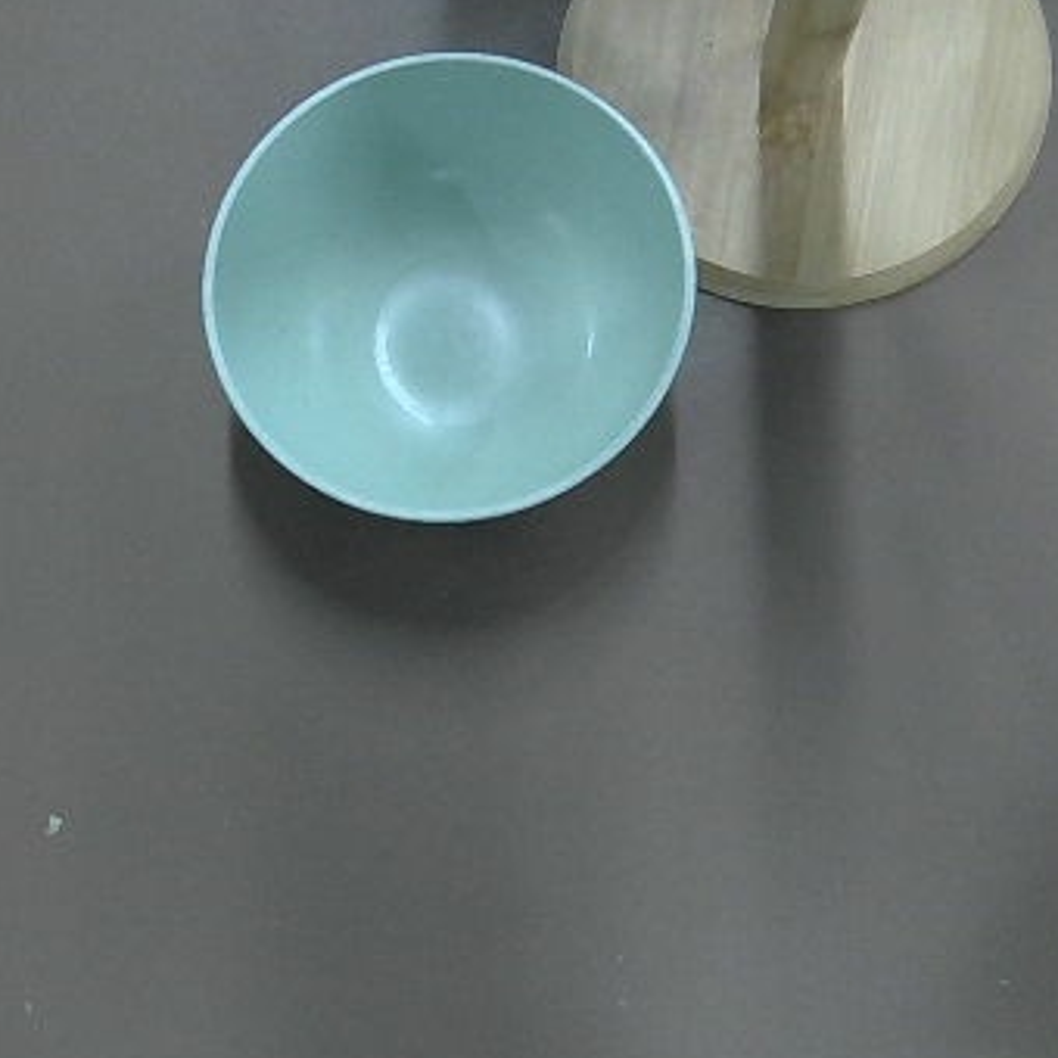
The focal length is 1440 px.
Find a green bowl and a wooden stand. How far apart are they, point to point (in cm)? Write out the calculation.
Green bowl: pixel (452, 272), depth ≈ 44.2 cm
Wooden stand: pixel (810, 23), depth ≈ 39.7 cm
Offset across the image ≈ 11.6 cm
Depth offset = 44.2 - 39.7 = 4.5 cm
Total distance = sqrt(offset across the image^2 + depth offset^2) = sqrt(11.6^2 + 4.5^2) = 12.4 cm
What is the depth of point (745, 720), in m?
0.420
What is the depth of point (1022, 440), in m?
0.430
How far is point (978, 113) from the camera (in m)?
0.439
